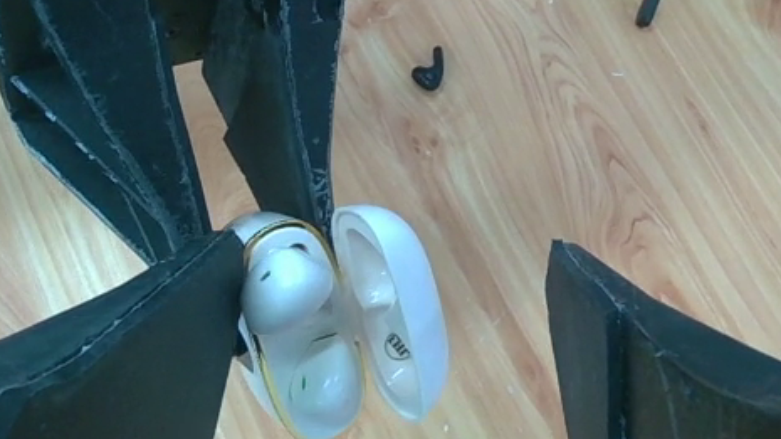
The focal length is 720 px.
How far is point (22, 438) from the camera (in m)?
0.067
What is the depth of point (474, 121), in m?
0.436
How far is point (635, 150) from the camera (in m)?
0.445
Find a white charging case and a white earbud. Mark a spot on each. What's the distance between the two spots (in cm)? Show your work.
White charging case: pixel (382, 312), depth ≈ 16.1 cm
White earbud: pixel (288, 288), depth ≈ 14.8 cm
Gap in the image plane ≈ 2.0 cm
Depth gap = 16.1 − 14.8 = 1.3 cm
Distance = √(gap in the image plane² + depth gap²) = √(2.0² + 1.3²) = 2.4 cm
